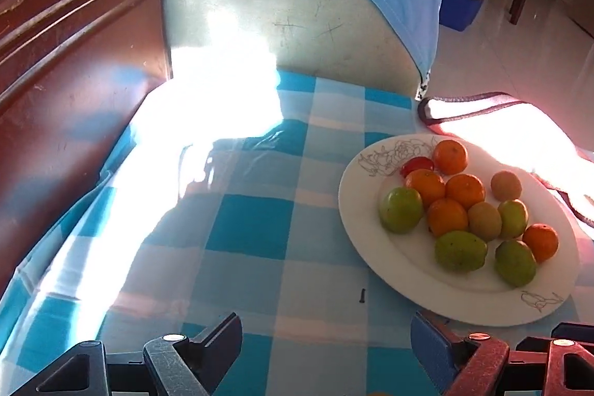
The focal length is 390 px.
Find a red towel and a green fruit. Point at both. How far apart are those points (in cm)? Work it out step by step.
Red towel: pixel (495, 121), depth: about 38.2 cm
Green fruit: pixel (400, 210), depth: about 26.7 cm
Gap across the image: about 16.7 cm
Depth gap = 38.2 - 26.7 = 11.5 cm
Straight-line distance = sqrt(gap across the image^2 + depth gap^2) = sqrt(16.7^2 + 11.5^2) = 20.3 cm
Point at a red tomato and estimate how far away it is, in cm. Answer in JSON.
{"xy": [417, 163], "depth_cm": 31.3}
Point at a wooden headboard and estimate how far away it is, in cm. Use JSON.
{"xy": [25, 93], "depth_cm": 18.8}
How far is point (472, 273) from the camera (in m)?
0.259
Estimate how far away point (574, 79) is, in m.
1.491
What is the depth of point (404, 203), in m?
0.267
